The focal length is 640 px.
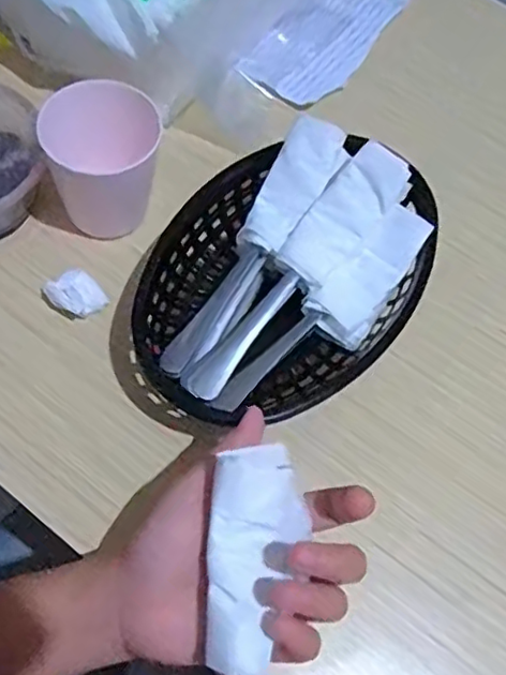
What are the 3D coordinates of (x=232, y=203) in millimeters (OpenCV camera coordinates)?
(-15, -91, 433)

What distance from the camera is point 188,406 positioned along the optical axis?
1.229 feet

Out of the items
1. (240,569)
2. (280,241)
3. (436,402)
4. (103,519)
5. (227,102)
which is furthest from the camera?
(227,102)

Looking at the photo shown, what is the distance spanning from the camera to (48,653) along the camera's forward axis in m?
0.296

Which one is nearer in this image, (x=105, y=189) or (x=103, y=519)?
(x=103, y=519)

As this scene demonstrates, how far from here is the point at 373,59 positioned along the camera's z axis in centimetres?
53.8

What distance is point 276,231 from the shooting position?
1.356ft

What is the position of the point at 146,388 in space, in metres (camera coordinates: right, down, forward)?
(-0.069, 0.033, 0.404)

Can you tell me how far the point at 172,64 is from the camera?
43.8 centimetres

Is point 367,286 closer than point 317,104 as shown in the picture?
Yes

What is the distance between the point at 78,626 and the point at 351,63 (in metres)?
0.467

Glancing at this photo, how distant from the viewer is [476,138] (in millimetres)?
558

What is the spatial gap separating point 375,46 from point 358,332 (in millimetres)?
277

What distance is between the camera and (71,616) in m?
0.296

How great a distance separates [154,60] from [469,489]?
351mm

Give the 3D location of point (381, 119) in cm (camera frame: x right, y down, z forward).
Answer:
(10.5, -18.1, 54.2)

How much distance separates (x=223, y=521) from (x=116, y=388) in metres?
0.148

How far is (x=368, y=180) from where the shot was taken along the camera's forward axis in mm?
410

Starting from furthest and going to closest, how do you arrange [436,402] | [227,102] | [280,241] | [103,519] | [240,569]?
1. [227,102]
2. [436,402]
3. [280,241]
4. [103,519]
5. [240,569]

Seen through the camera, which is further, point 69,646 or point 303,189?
point 303,189

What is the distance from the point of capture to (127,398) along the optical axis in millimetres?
409

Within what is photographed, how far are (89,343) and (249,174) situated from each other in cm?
15.6

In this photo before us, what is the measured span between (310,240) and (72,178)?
0.159 metres
